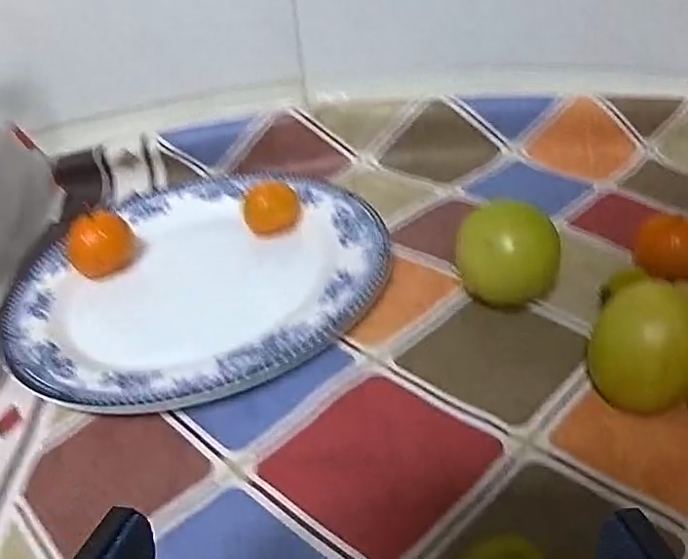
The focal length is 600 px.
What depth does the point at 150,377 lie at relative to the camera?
9.88 inches

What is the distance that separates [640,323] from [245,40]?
0.34m

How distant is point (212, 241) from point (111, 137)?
16.1 centimetres

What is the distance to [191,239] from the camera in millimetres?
363

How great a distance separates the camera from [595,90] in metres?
0.42

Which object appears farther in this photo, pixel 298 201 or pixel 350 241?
pixel 298 201

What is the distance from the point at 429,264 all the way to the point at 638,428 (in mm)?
144

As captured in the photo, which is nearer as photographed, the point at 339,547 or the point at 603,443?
the point at 339,547

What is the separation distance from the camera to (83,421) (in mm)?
243

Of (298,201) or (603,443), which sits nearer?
(603,443)

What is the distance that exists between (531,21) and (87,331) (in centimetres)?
37.1

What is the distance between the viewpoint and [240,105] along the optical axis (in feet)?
1.45

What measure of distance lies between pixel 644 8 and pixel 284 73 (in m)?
0.29

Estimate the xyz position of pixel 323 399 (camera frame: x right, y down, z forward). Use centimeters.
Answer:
(-0.9, 4.9, 24.1)

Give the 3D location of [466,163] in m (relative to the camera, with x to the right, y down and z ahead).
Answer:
(0.086, -0.084, 0.418)

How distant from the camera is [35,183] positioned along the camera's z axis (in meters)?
0.41

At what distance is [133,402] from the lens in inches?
9.14

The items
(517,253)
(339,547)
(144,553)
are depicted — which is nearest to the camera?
(144,553)

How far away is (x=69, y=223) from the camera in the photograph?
413 mm

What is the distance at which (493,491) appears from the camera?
194 mm

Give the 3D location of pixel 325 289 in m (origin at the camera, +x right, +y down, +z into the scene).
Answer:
(-0.009, 0.005, 0.291)

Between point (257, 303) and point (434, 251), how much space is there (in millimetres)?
101

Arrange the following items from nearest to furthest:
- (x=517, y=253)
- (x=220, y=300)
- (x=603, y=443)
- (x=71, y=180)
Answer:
(x=603, y=443), (x=517, y=253), (x=220, y=300), (x=71, y=180)
